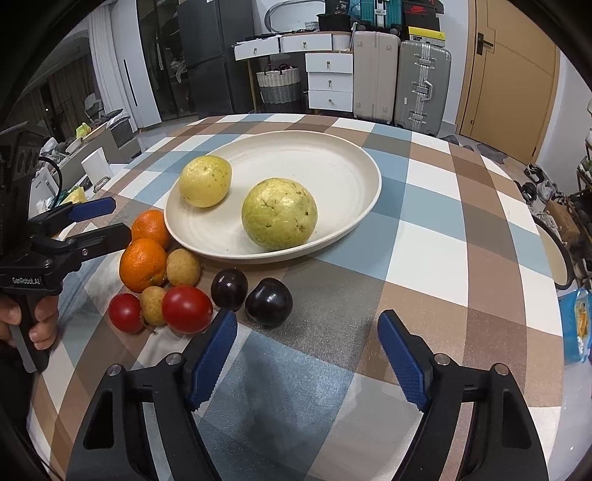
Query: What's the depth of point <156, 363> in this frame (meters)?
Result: Somewhere near 0.114 meters.
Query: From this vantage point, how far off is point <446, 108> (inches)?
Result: Its depth is about 61.8 inches.
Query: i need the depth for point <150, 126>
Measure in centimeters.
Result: 260.0 centimeters, roughly.
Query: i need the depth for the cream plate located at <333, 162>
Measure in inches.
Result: Approximately 9.2 inches.
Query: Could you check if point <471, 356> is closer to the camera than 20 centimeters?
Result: Yes.
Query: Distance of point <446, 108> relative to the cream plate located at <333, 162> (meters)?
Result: I'd say 2.330 meters.
